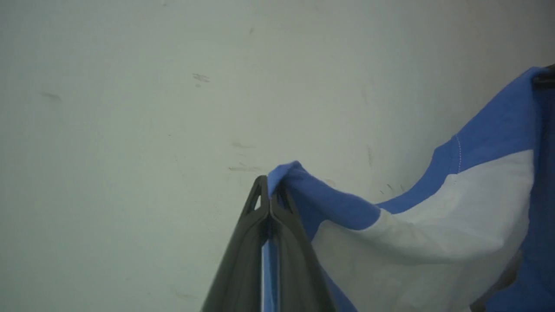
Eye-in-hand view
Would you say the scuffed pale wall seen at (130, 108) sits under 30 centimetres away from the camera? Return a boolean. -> true
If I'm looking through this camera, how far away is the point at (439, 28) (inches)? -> 10.5
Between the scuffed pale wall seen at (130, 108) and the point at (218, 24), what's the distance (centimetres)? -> 10.7
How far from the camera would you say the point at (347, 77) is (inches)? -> 9.3
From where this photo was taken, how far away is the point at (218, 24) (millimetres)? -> 189
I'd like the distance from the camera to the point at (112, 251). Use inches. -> 7.6
